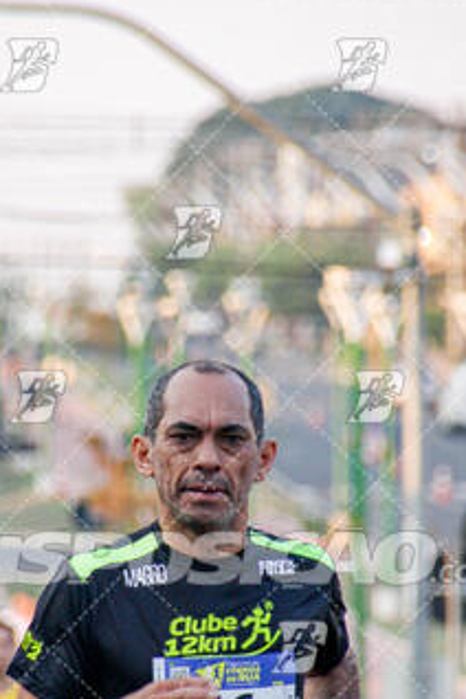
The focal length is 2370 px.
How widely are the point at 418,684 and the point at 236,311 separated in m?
20.4

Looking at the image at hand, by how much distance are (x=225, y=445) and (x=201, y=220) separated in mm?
4357

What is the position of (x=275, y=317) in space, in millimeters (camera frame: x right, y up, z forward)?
(685, 509, 37972)

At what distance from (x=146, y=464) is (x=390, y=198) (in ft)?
25.5

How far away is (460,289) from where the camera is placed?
23.9 meters

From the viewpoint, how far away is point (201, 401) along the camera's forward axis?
4.64m

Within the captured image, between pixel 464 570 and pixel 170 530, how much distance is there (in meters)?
7.33

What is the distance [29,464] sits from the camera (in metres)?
38.3

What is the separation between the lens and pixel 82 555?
15.3ft

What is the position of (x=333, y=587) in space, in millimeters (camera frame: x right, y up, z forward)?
(202, -480, 4764)

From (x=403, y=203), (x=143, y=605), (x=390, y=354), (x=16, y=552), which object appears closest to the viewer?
(x=143, y=605)

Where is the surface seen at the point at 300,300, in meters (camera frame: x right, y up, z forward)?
(1.11, 0.82, 39.24)

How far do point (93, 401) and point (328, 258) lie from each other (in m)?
15.9

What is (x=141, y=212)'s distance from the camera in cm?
1644

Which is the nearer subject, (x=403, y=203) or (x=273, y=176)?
(x=403, y=203)

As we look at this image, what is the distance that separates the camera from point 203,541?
4.65 metres

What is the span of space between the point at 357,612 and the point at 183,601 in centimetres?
1155

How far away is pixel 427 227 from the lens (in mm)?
12531

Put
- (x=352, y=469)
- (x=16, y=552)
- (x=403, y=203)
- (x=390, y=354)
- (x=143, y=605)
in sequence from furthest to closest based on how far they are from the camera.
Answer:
1. (x=390, y=354)
2. (x=352, y=469)
3. (x=403, y=203)
4. (x=16, y=552)
5. (x=143, y=605)

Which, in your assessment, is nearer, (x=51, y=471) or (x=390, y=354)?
(x=390, y=354)

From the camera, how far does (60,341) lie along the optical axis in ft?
119

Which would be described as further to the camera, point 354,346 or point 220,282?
point 220,282

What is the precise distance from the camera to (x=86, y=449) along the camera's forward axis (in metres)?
28.5
